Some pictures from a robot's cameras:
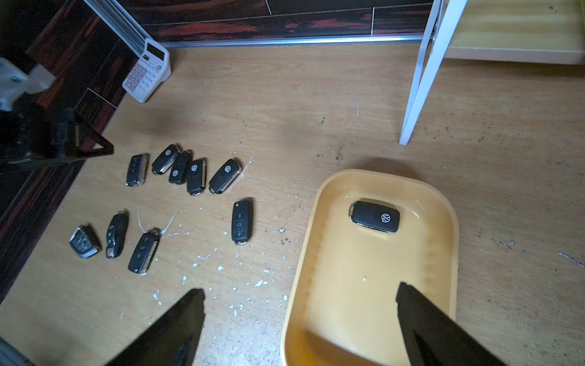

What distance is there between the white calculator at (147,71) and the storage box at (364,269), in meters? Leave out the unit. 0.703
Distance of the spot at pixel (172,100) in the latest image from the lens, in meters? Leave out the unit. 0.530
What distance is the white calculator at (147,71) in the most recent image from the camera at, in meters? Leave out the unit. 0.565
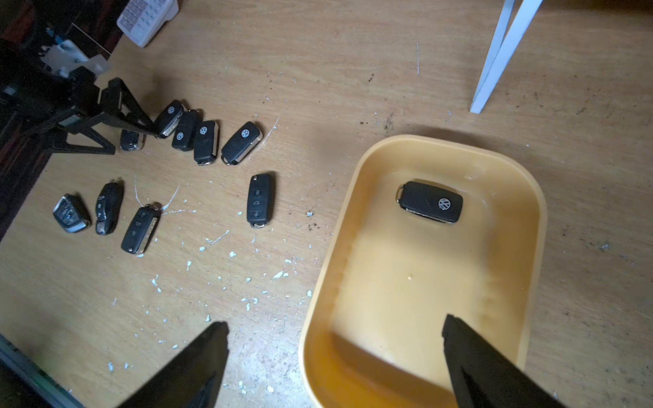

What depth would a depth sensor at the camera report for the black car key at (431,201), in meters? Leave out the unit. 0.253
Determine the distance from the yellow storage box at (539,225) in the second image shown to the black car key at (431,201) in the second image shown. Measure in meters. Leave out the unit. 0.091
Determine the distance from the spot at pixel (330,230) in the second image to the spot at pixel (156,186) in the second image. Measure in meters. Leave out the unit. 0.303
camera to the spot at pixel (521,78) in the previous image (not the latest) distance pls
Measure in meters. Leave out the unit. 0.334
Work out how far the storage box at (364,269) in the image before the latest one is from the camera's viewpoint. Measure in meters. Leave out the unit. 0.291
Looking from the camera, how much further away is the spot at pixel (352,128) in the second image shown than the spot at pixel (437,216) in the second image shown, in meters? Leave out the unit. 0.073
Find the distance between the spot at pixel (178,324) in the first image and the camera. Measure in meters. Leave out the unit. 0.081
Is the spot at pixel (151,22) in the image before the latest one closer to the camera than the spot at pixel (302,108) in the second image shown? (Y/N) N
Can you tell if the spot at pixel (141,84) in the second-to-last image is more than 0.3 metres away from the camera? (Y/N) Y
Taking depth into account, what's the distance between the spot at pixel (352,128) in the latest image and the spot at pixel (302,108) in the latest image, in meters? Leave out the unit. 0.087
